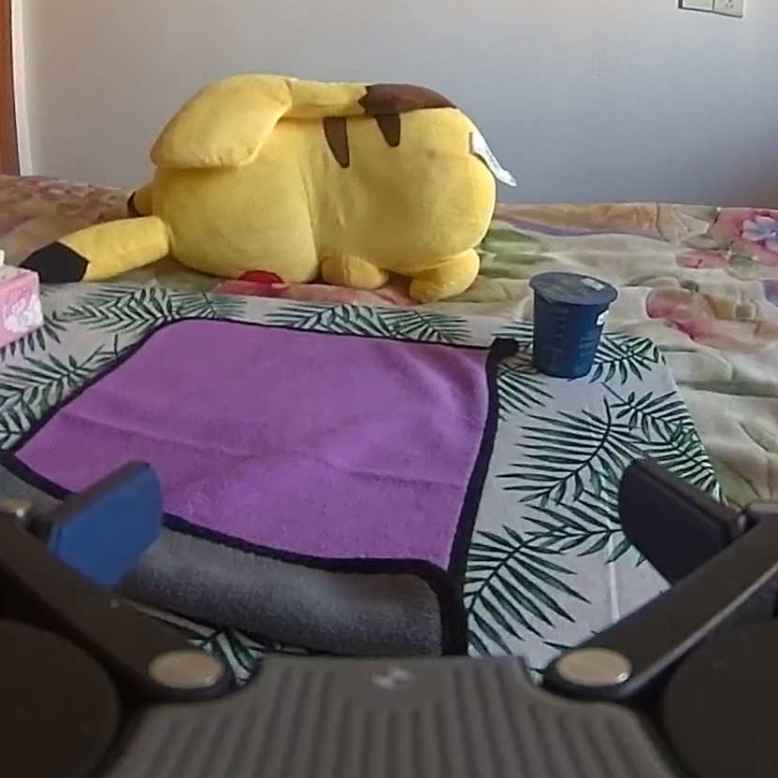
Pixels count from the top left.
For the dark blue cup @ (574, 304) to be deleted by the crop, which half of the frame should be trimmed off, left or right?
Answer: right
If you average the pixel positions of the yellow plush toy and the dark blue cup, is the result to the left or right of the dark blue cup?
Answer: left
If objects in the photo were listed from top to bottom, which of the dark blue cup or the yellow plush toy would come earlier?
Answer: the yellow plush toy
